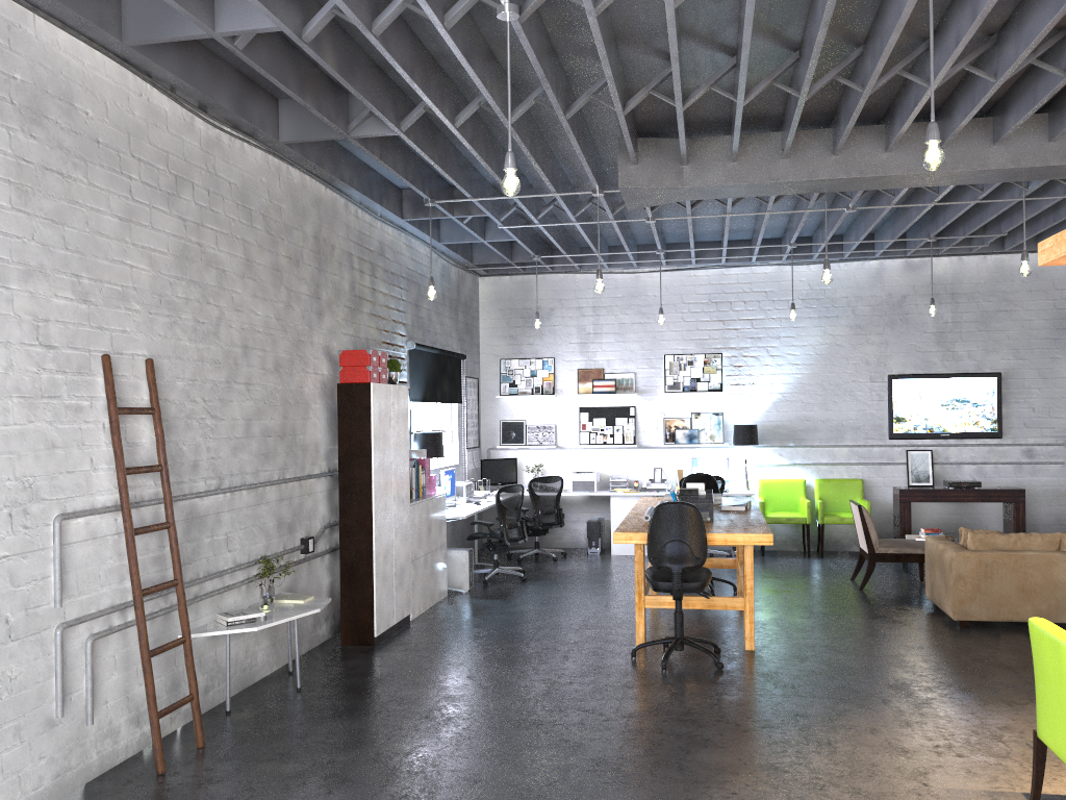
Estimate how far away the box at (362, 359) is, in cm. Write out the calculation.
Endpoints: (339, 358), (379, 358)
Actual span ≈ 32.1 cm
Span in the image = 379 - 339 = 40 px
Focal length ≈ 920 px
Distance = focal length × actual span / span in the image = 920 × 32.1 / 40 = 738.3 cm
